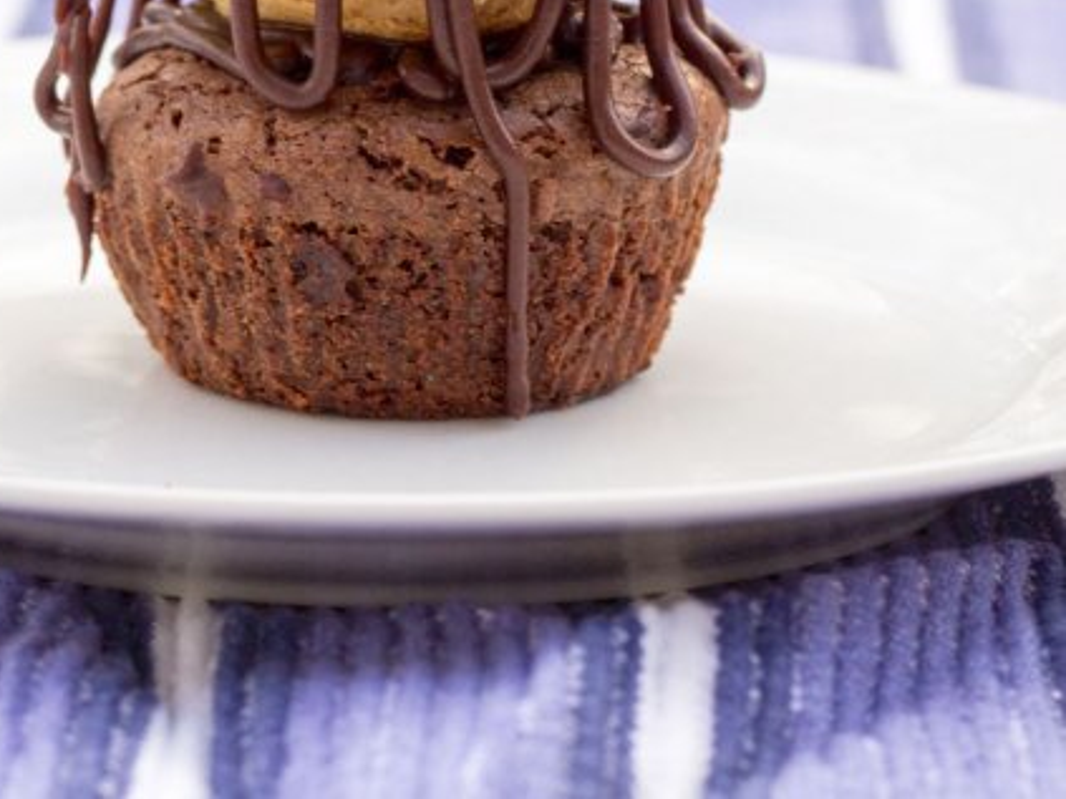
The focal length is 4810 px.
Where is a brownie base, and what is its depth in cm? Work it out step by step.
Position in the image: (389, 240)
Edge pixels: (97, 220), (691, 260)
Apparent size = √((691 - 97)² + (260 - 220)²) = 595 px
Actual size ≈ 6.6 cm
Depth = focal length · actual size / apparent size = 4810 · 6.6 / 595 = 53.4 cm
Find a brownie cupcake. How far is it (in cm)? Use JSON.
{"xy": [386, 21], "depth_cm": 52.7}
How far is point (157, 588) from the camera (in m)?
0.498
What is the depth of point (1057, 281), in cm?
56.9
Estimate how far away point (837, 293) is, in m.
0.578
